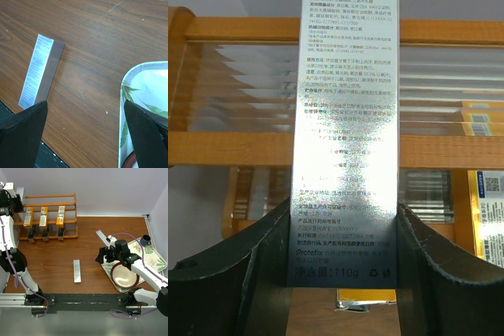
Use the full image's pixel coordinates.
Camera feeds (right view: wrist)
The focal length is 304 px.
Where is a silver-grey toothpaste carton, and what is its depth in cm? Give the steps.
Location: (346, 135)
Opposite edges: (295, 124), (399, 126)
Span in pixels = √((399 − 295)² + (126 − 124)²) = 104 px
Physical span ≈ 4.2 cm
Depth = focal length × physical span ÷ span in pixels = 304 × 4.2 ÷ 104 = 12.3 cm
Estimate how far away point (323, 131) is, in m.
0.120
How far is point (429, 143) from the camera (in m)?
0.175
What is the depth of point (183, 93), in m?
0.189
